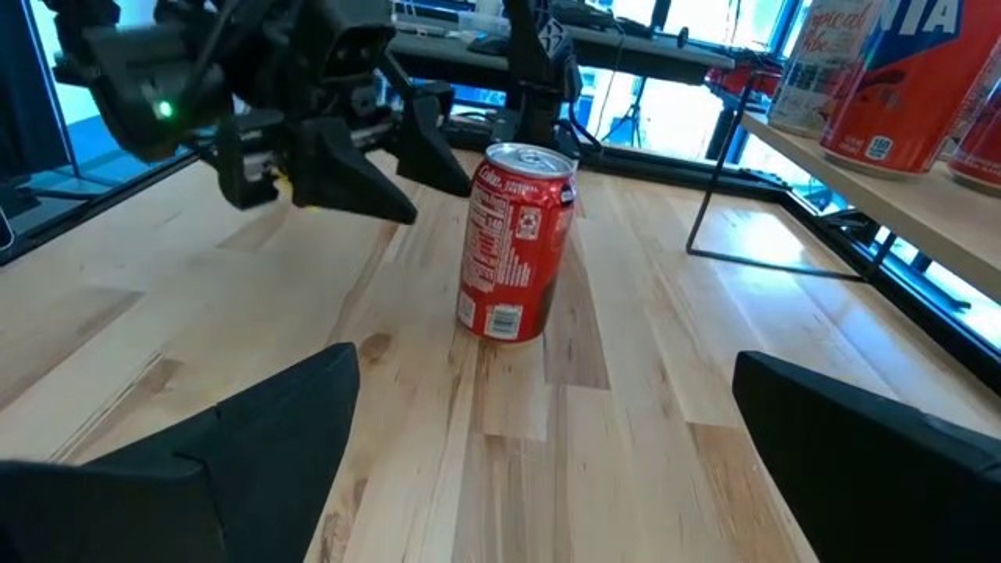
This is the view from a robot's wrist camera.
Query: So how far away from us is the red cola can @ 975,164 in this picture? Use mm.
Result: 326
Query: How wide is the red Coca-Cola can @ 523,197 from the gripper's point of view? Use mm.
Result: 61
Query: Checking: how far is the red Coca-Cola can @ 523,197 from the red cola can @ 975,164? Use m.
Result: 0.30
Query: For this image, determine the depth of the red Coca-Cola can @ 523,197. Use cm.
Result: 29
